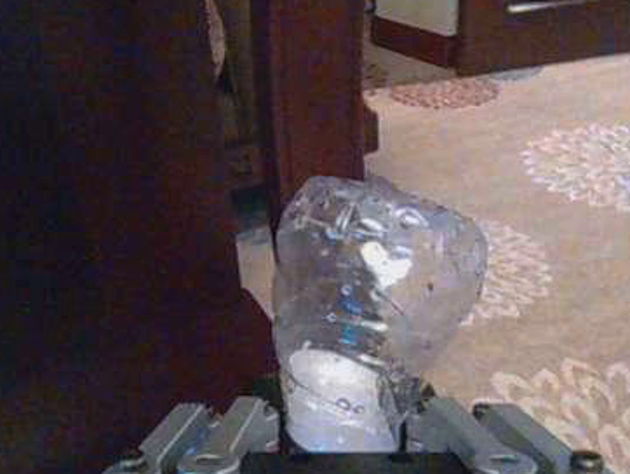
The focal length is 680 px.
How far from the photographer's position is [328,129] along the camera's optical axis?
456mm

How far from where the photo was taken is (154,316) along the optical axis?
84.2 centimetres

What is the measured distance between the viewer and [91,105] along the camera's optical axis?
72.0 cm

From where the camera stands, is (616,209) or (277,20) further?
(616,209)

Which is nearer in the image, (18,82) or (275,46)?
(275,46)

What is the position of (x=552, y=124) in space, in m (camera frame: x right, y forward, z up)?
(0.550, 1.590, 0.261)

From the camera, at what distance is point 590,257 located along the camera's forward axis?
1.087m

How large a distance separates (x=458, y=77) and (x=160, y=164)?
1363 millimetres

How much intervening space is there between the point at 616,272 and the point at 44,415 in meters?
0.832

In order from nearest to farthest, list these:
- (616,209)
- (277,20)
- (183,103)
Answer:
(277,20) → (183,103) → (616,209)

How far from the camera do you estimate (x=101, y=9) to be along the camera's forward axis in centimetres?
68.2

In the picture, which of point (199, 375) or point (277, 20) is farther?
point (199, 375)

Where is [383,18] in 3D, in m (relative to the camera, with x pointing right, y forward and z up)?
(0.226, 2.253, 0.723)

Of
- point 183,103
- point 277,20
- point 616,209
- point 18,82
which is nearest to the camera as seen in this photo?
point 277,20

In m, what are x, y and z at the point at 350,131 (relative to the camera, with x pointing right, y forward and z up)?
(0.024, 0.465, 0.072)

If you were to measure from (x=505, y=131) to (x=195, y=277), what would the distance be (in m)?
0.959

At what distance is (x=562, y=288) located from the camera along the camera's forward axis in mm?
1019

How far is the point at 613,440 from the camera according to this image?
763mm

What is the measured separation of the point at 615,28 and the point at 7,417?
192.8 cm

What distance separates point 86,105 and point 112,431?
0.347 m

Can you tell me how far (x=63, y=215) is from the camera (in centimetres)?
73.5

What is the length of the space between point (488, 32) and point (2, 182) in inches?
61.54

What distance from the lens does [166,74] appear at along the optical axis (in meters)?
0.754
